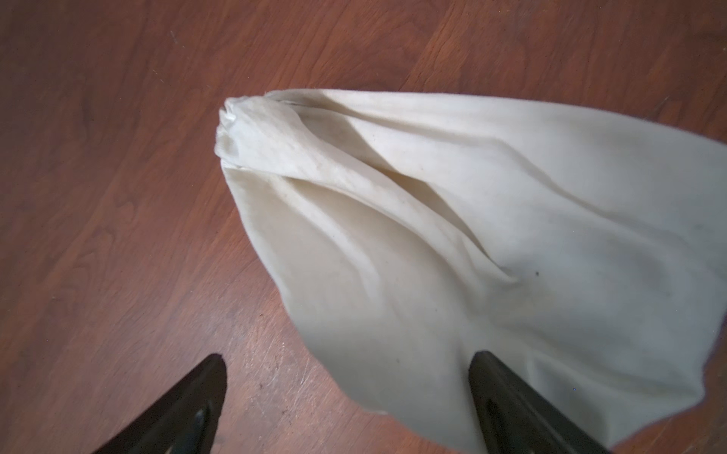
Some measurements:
Which lies at the greater depth: the surface at [108, 73] or the surface at [255, 439]?
The surface at [108, 73] is deeper.
The surface at [129, 150] vs the surface at [537, 41], which is nearer the lens?
The surface at [537, 41].
Find the distance between the surface at [99, 33] and the camera. In inches, please.
The camera is 10 inches from the surface at [99, 33].
How much distance separates the camera from the surface at [344, 438] in inches?
It's about 8 inches away.
Distance from the surface at [108, 73] to the surface at [537, 41] in inches?
Just about 15 inches.
